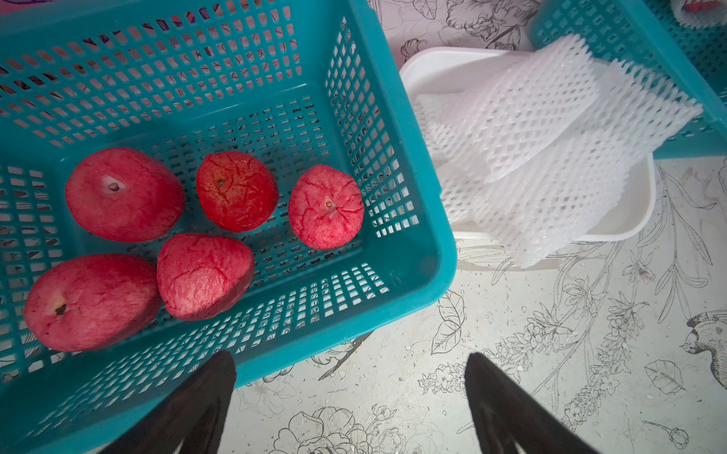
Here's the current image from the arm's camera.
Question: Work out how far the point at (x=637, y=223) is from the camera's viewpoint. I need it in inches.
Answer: 8.9 inches

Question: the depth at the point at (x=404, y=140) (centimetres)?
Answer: 17.7 centimetres

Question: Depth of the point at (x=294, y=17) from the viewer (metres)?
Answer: 0.220 metres

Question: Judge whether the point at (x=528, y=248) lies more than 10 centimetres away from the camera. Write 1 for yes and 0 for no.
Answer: 1

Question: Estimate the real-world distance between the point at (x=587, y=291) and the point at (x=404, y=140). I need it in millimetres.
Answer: 283 millimetres

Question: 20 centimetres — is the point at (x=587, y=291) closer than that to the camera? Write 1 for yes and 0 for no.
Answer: 0

